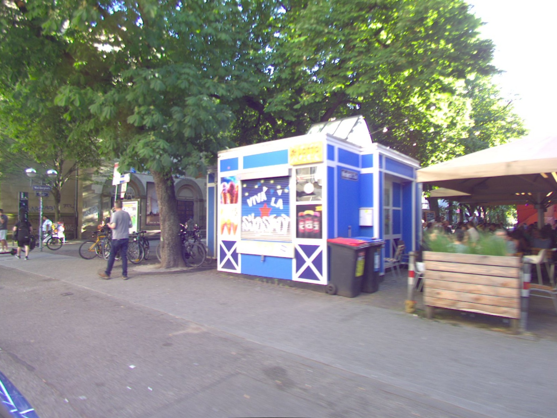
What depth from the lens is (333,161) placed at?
7073 mm

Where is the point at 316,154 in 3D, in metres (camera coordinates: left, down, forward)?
(-0.77, -1.05, 6.94)

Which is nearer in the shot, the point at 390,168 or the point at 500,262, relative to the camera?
the point at 500,262

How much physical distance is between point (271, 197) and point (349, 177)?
189 cm

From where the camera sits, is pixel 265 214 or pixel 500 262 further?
pixel 265 214

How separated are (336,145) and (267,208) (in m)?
2.01

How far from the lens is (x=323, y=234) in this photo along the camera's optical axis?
272 inches

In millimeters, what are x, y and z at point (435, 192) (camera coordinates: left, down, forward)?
(-5979, -622, 13302)

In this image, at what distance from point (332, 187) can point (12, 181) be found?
22.2m

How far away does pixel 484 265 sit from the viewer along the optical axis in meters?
4.87

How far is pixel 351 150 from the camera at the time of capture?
7691mm

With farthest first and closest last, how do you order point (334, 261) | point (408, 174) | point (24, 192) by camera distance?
point (24, 192)
point (408, 174)
point (334, 261)

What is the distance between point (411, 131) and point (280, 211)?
14.8 m

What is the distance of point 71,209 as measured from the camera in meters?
23.4

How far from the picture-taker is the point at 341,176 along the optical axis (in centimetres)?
725

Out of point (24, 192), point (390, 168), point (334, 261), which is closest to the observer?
point (334, 261)

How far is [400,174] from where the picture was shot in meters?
9.04

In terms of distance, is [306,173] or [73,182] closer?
[306,173]

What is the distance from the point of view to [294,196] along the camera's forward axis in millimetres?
7307

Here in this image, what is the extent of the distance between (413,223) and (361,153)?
10.6ft

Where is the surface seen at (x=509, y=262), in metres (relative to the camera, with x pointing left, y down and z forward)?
(-3.10, 0.70, 4.70)

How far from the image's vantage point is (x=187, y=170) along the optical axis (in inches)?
330

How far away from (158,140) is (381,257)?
544cm
